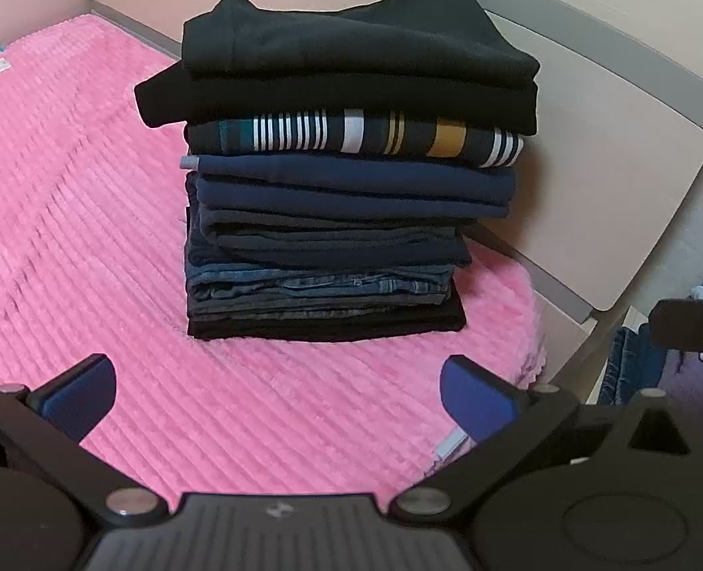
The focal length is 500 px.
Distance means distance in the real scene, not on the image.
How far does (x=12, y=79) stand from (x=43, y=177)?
43.3 cm

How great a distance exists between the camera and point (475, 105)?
431 mm

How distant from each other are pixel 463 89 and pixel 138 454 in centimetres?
48.1

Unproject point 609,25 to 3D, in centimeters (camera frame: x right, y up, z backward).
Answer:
(29.5, 27.3, -44.3)

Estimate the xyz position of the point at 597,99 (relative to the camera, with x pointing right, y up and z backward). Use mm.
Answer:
(292, 204, -500)

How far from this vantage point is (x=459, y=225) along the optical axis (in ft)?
1.75

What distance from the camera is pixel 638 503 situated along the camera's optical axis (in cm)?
6.0

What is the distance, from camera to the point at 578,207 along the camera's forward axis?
23.15 inches

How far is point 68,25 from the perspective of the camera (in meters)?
1.06

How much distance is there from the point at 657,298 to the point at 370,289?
18.46 inches

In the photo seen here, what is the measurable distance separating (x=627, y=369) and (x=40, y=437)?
658 millimetres

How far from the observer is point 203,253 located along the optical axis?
0.51m

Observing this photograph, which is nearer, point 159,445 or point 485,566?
point 485,566

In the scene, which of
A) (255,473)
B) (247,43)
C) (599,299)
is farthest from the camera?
(599,299)

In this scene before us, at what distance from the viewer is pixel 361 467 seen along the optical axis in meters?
0.50

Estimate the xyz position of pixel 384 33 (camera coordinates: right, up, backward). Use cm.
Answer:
(3.3, 21.3, -38.9)

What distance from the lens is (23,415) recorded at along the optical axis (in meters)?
0.08

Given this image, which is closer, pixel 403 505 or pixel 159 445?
pixel 403 505

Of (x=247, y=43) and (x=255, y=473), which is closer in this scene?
(x=247, y=43)

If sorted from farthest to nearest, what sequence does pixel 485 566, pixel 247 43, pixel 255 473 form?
pixel 255 473 > pixel 247 43 > pixel 485 566

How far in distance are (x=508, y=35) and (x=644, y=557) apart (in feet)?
1.98

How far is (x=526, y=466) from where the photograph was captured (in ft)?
0.25

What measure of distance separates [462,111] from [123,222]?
0.49 metres
